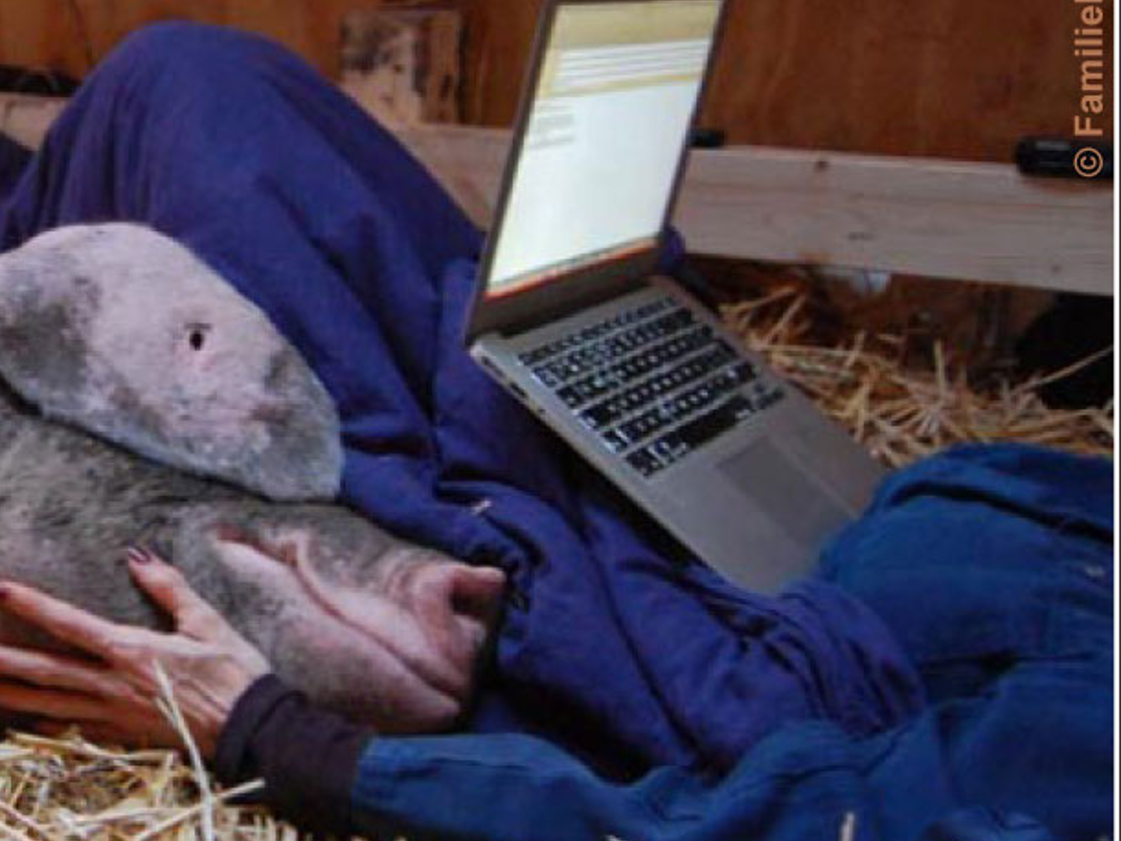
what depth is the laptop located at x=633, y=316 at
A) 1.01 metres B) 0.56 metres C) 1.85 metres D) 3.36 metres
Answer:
C) 1.85 metres
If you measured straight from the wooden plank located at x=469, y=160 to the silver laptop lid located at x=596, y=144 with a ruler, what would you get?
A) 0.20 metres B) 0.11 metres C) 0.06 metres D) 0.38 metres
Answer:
D) 0.38 metres
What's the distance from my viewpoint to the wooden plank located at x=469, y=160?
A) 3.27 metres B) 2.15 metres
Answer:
B) 2.15 metres
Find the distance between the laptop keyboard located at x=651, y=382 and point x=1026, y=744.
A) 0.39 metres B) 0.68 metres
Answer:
A) 0.39 metres
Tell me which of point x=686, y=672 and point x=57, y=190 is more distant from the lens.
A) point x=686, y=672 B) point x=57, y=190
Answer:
B) point x=57, y=190
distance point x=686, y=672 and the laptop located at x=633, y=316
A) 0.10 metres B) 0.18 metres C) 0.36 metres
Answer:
C) 0.36 metres
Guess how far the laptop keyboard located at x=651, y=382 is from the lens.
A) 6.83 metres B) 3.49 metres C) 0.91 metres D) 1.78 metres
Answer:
D) 1.78 metres
